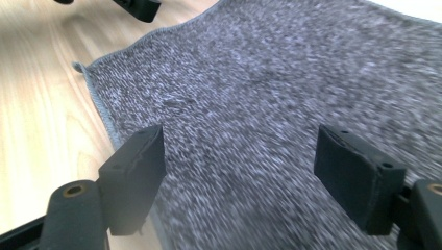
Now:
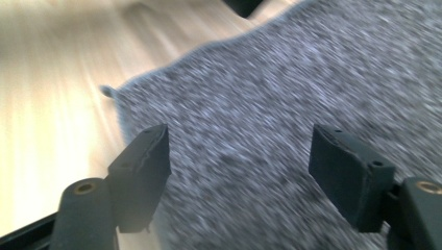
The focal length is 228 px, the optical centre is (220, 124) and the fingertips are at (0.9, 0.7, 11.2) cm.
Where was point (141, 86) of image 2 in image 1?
[105, 63]
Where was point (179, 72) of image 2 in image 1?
[135, 51]
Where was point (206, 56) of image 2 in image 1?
[156, 38]
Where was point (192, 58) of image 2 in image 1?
[145, 41]
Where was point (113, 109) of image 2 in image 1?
[83, 81]
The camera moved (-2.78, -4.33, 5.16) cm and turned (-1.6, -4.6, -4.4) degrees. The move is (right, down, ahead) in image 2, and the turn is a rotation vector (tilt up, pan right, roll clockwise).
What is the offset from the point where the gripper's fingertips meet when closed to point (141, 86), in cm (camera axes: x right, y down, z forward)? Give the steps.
Same point in image 1: (105, 63)
Lens distortion: small
With the camera's turn undone = (105, 63) rotated by (1.6, 4.6, 4.4) degrees = (131, 51)
Parallax in y = 51 - 86 = -35 px
Pixels from centre = 51 - 124 = -73 px
Depth = (focal length * move down - pixels from centre * move ahead) / parallax = (228 * (-4.33) - (-73) * 5.16) / (-35) = (-987.24 - (-376.68)) / (-35) = -610.56 / (-35) = 17.4 cm
Right of the camera = (x - centre x) * depth / focal length = (141 - 220) * 17.4 / 228 = -6.0 cm
Down from the camera = (y - centre y) * depth / focal length = (86 - 124) * 17.4 / 228 = -2.9 cm
From the fingertips = (right, down, depth) - fingertips = (-6.0, -2.9, 17.4) - (0.9, 0.7, 11.2) = (-6.9, -3.6, 6.2) cm
Between the fingers? no
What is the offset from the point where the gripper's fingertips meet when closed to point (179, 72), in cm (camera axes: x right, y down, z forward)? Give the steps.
Same point in image 1: (135, 51)
Lens distortion: small
With the camera's turn undone = (135, 51) rotated by (1.6, 4.6, 4.4) degrees = (160, 40)
Parallax in y = 40 - 72 = -32 px
Pixels from centre = 40 - 124 = -84 px
Depth = (focal length * move down - pixels from centre * move ahead) / parallax = (228 * (-4.33) - (-84) * 5.16) / (-32) = (-987.24 - (-433.44)) / (-32) = -553.8 / (-32) = 17.3 cm
Right of the camera = (x - centre x) * depth / focal length = (179 - 220) * 17.3 / 228 = -3.1 cm
Down from the camera = (y - centre y) * depth / focal length = (72 - 124) * 17.3 / 228 = -3.9 cm
From the fingertips = (right, down, depth) - fingertips = (-3.1, -3.9, 17.3) - (0.9, 0.7, 11.2) = (-4.0, -4.6, 6.1) cm
Between the fingers? no
